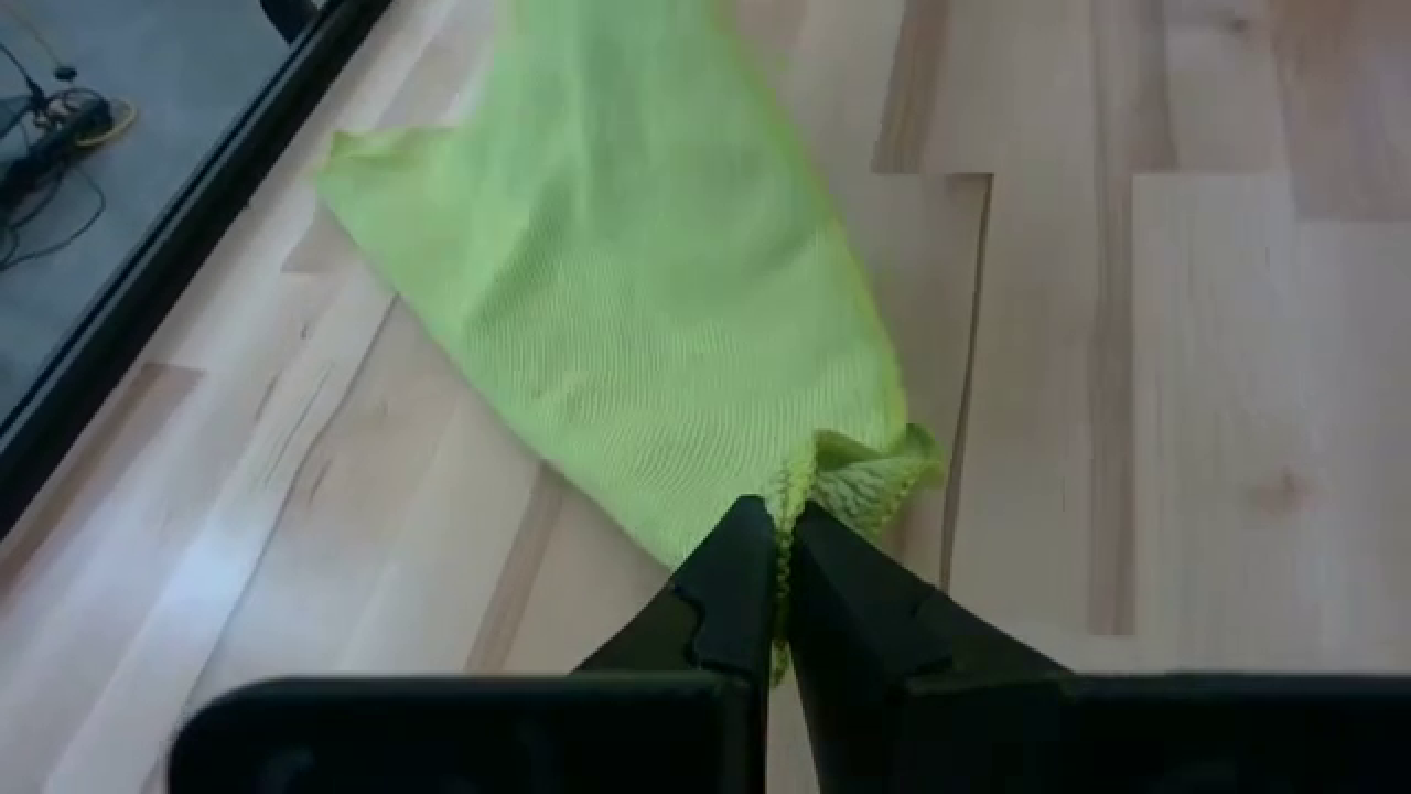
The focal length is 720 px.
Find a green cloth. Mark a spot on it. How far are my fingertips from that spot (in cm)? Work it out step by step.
Where the fingertips would meet: at (778, 528), depth ≈ 11.0 cm
Green cloth: at (600, 230), depth ≈ 25.6 cm
Forward = object depth - fingertip depth = 25.6 - 11.0 = 14.6 cm
Right of the fingertips ≈ -5.0 cm
Down from the fingertips ≈ -8.1 cm
Distance = √(forward² + right² + down²) = √(14.6² + (-5.0)² + (-8.1)²) = 17.4 cm
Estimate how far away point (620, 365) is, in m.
0.234
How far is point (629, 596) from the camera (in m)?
0.204
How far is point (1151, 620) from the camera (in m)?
0.168
